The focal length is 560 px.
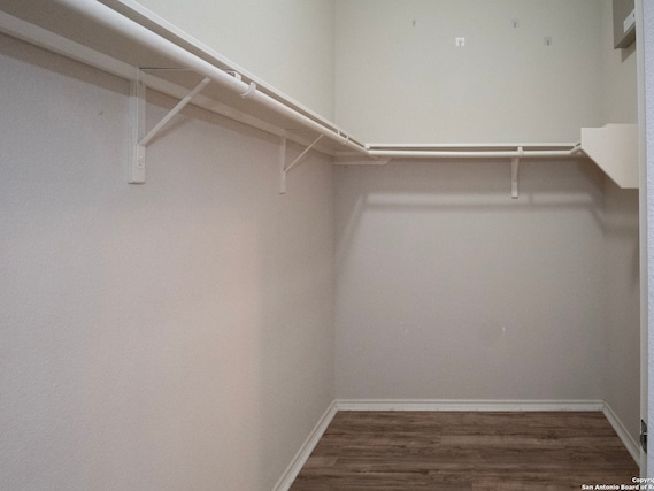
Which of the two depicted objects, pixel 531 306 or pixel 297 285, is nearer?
pixel 297 285

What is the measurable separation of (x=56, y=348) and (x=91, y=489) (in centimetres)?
32

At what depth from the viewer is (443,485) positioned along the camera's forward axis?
2.50 m

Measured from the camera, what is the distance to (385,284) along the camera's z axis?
3.53 meters

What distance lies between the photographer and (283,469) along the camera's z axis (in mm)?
2451

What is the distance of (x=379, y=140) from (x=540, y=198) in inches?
40.9

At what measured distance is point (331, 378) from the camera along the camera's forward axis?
3.47 meters

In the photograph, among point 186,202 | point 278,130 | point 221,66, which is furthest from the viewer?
point 278,130

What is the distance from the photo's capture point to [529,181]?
3.46 metres

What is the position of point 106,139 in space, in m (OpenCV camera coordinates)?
(-0.47, -0.23, 1.20)

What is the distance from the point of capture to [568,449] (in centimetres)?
289

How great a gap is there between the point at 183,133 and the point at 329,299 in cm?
200

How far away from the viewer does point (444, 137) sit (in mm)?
3469

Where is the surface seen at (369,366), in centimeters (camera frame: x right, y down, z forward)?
(27, 76, 354)

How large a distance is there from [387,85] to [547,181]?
1.13 m

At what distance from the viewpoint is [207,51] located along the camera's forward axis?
1.15 m

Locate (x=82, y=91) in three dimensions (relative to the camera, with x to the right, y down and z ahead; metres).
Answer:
(-0.49, -0.31, 1.12)

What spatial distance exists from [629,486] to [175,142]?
2.37 m

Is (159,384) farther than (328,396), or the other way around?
(328,396)

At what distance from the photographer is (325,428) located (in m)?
3.19

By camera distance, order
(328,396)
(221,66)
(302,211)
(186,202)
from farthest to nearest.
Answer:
(328,396) > (302,211) > (186,202) > (221,66)

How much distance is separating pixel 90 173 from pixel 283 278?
1350mm

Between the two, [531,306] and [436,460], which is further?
[531,306]
